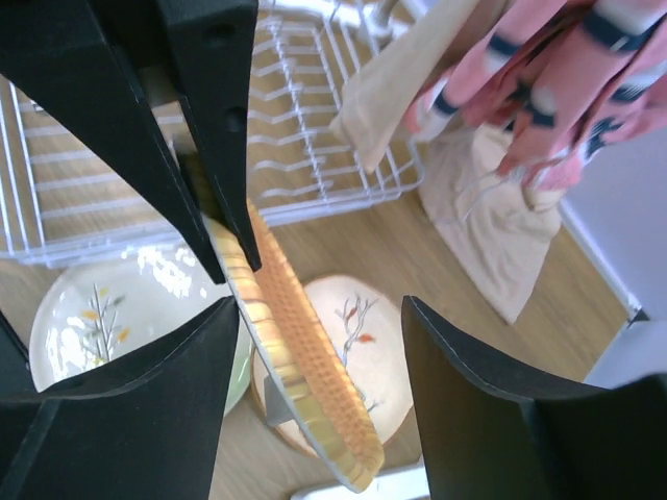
[request] What's nearer the fingertips, the beige cloth near 378,94 or the cream plate near 102,309?
[reply] the beige cloth
